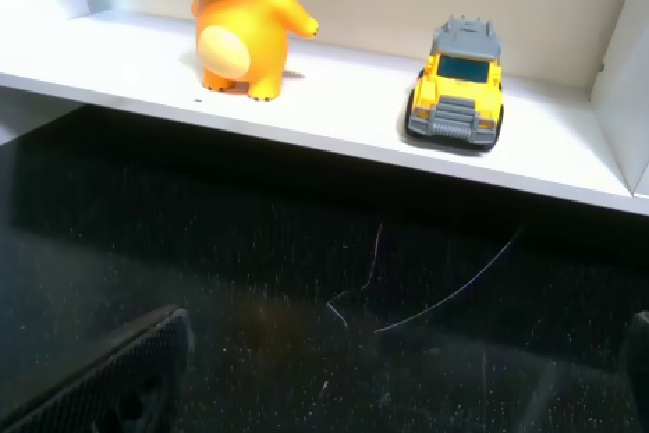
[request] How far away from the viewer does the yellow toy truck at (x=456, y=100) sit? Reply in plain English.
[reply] From the lens, the yellow toy truck at (x=456, y=100) is about 28.1 cm away.
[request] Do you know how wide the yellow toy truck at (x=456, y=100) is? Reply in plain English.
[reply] The physical width of the yellow toy truck at (x=456, y=100) comes out to 5.4 cm.
